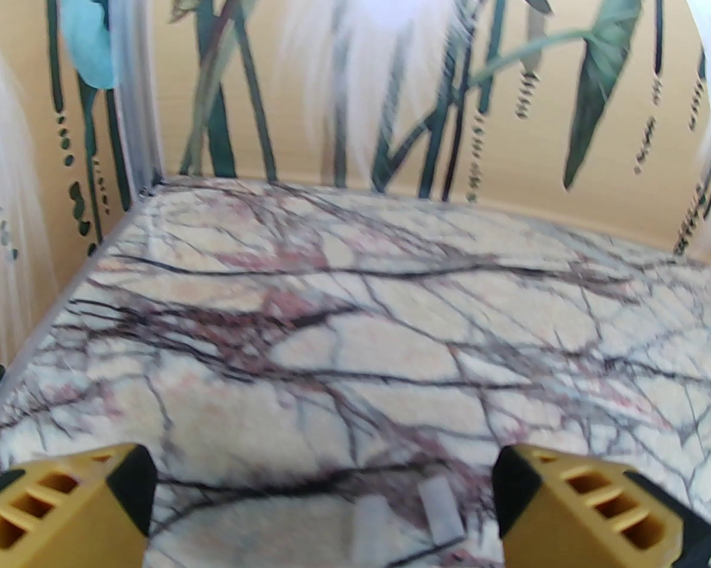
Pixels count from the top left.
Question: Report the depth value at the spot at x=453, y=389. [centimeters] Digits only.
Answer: 24

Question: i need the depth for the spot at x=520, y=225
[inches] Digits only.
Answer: 16

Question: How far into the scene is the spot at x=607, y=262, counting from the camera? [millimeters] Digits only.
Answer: 371

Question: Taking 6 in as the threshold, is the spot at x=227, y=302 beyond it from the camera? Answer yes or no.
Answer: Yes

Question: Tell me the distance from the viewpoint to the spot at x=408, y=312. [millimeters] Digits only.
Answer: 283

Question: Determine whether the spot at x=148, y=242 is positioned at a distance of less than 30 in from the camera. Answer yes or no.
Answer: Yes

